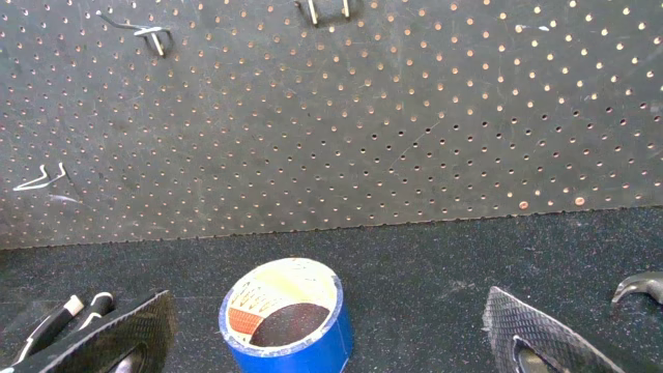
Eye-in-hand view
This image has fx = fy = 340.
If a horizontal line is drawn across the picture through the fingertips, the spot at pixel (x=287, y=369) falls below it.
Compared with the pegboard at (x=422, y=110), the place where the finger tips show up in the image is lower.
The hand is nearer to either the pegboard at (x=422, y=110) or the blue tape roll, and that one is the blue tape roll.
